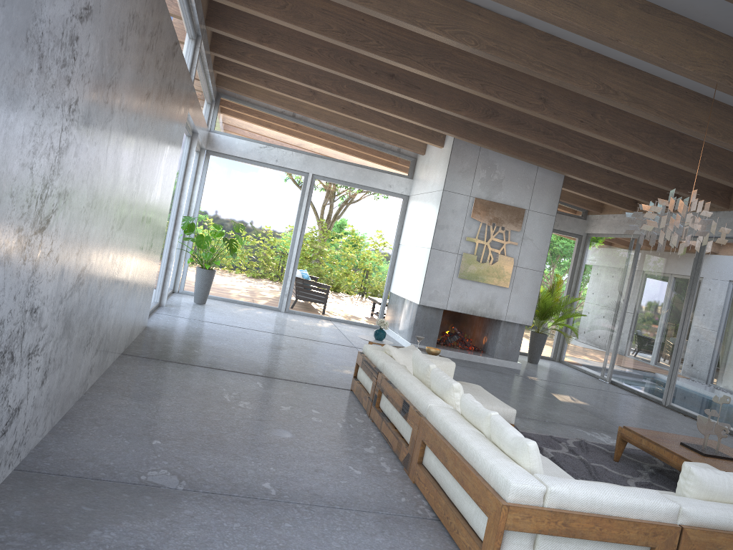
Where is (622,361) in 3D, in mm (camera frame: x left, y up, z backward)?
(-4582, -1544, -11366)

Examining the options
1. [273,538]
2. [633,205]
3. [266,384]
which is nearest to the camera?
[273,538]

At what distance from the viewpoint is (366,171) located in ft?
40.0

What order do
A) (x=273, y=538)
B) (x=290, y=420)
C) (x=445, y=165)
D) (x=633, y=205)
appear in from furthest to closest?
(x=633, y=205)
(x=445, y=165)
(x=290, y=420)
(x=273, y=538)

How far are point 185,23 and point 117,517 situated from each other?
213 inches

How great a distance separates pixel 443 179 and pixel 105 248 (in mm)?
6897

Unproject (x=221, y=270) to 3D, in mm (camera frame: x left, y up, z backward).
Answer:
(2708, 87, -11858)

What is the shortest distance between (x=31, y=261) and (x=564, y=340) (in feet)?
39.0

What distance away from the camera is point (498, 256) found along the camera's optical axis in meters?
10.6

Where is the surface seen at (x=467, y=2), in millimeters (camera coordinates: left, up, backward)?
(-952, 2559, -5964)

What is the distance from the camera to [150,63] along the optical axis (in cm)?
473

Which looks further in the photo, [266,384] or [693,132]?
[693,132]

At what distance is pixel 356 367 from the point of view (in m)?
6.60

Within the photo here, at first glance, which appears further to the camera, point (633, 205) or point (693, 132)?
point (633, 205)

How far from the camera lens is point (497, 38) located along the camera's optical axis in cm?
604

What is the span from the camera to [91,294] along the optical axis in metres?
4.26

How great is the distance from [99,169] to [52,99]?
1.11m

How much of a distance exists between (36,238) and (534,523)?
265 centimetres

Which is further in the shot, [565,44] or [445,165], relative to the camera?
[445,165]

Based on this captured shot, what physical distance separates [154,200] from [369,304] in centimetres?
663

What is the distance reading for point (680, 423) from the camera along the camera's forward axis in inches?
345

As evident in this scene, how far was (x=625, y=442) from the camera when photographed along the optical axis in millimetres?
5861

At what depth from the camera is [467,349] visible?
36.5 ft
